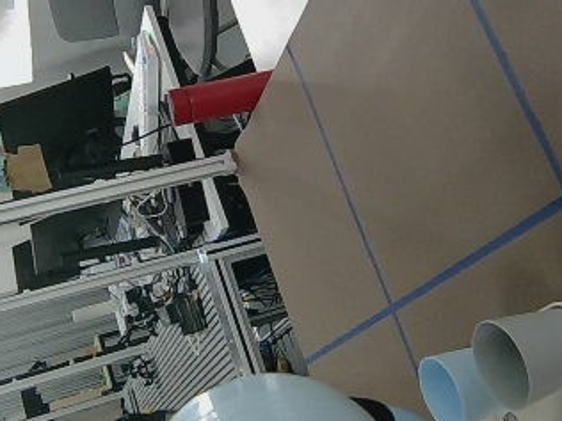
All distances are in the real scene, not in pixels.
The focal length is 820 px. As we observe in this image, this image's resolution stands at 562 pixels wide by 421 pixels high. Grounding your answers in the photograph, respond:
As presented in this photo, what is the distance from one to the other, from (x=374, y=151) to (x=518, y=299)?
27.9 cm

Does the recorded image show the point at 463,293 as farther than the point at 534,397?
Yes

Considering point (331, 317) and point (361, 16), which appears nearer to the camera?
point (361, 16)

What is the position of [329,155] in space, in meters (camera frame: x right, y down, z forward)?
(0.067, -0.076, 1.131)

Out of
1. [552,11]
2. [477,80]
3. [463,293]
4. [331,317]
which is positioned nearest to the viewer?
[552,11]

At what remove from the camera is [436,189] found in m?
0.90

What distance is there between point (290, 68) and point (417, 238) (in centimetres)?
35.0

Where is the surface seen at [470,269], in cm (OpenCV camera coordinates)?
(19.8, 6.1, 88.1)

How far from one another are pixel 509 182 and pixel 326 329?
587 mm

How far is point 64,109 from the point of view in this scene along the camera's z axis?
87.22 inches

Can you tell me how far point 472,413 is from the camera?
2.560 feet

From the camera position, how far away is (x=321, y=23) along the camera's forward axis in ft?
3.48

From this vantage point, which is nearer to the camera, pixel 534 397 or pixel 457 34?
pixel 534 397

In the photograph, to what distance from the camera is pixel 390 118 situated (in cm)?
95.6

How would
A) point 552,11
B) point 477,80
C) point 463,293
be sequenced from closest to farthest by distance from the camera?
point 552,11
point 477,80
point 463,293

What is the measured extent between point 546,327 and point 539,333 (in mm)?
11

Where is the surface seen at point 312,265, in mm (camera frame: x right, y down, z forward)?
(48, 86, 1295)

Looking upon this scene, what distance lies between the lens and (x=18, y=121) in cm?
215.1

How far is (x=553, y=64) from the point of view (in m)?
0.69

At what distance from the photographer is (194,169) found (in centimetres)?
148.7

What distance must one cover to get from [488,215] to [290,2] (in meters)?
0.67

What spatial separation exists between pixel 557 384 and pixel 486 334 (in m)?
0.07

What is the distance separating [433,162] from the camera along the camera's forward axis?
895 mm
